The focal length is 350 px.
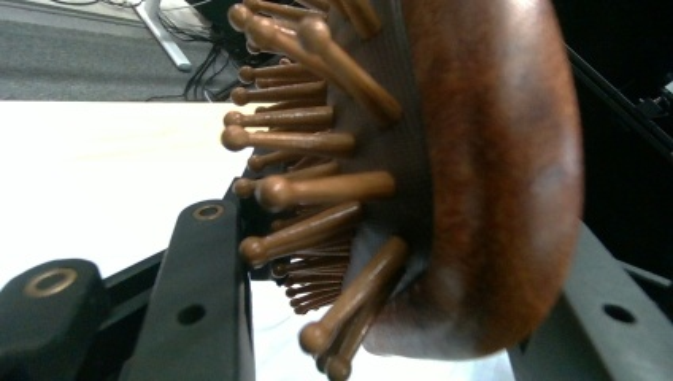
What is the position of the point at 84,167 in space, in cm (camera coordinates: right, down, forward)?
(-23.2, -2.2, 31.5)

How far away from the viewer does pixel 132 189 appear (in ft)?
1.076

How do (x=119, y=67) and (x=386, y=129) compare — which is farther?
(x=119, y=67)

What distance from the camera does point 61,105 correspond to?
343mm

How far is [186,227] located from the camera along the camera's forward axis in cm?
7.8

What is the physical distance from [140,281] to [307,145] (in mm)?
48

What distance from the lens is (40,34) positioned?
1.244 metres

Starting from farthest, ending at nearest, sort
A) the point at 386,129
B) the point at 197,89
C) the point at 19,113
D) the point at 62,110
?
the point at 197,89 > the point at 62,110 > the point at 19,113 > the point at 386,129

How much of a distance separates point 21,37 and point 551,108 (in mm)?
1678

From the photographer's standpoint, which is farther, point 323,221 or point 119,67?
point 119,67

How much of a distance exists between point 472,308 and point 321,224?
0.035 metres

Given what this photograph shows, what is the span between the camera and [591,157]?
45.86 inches

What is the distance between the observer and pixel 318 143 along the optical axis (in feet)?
0.256

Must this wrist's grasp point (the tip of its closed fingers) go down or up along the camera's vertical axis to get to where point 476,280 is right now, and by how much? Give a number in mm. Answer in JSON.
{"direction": "down", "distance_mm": 18}

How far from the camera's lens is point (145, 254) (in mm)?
295

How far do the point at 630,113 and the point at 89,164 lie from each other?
1.350 m

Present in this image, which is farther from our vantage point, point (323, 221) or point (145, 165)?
point (145, 165)

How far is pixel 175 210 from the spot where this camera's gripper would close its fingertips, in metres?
0.287

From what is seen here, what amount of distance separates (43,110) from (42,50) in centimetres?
122.8

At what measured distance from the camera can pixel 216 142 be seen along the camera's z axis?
0.446 metres

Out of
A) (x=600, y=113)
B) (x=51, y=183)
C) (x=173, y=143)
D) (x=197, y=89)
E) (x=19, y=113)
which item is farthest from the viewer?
(x=197, y=89)

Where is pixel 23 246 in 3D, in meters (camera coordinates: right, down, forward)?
(-0.228, 0.041, 0.248)

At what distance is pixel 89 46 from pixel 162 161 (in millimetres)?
1365

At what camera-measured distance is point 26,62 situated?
113.3 centimetres

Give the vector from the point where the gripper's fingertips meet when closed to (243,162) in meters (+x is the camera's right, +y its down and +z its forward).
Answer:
(-0.126, -0.032, 0.342)

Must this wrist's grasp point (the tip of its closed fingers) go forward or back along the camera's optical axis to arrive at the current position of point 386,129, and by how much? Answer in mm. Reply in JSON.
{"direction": "back", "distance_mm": 41}

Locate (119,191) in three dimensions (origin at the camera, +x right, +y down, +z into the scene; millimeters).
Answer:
(-203, 0, 320)
